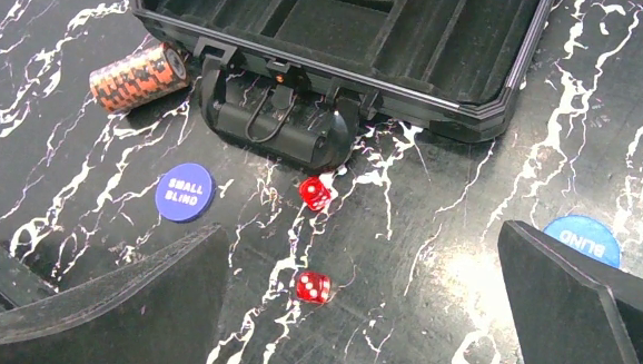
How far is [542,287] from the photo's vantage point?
10.8cm

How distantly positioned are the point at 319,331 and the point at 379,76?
0.571 feet

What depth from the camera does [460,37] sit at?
35.0 centimetres

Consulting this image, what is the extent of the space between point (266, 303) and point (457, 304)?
0.129 metres

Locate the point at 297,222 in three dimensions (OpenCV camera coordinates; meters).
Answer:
(-0.016, 0.029, 0.354)

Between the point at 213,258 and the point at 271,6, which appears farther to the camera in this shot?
the point at 271,6

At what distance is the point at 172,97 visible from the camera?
1.411ft

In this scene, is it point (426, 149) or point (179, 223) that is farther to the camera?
point (179, 223)

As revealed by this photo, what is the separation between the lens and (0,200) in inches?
17.30

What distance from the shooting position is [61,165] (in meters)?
0.436

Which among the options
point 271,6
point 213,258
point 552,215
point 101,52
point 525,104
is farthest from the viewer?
point 101,52

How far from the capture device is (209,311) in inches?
5.25

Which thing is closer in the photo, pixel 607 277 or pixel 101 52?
pixel 607 277

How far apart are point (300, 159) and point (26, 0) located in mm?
390

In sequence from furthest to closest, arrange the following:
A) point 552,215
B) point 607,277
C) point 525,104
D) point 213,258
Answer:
point 525,104, point 552,215, point 213,258, point 607,277

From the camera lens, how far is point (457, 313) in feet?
0.982

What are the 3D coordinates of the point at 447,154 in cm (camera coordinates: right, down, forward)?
(9.1, -2.0, 34.0)

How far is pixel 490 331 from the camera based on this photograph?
290 millimetres

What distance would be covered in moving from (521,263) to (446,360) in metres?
0.191

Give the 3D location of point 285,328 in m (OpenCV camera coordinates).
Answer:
(-0.023, 0.097, 0.327)

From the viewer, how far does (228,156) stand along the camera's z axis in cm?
39.2

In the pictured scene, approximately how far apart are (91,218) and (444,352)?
29.2 cm

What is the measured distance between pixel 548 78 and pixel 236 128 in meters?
0.239
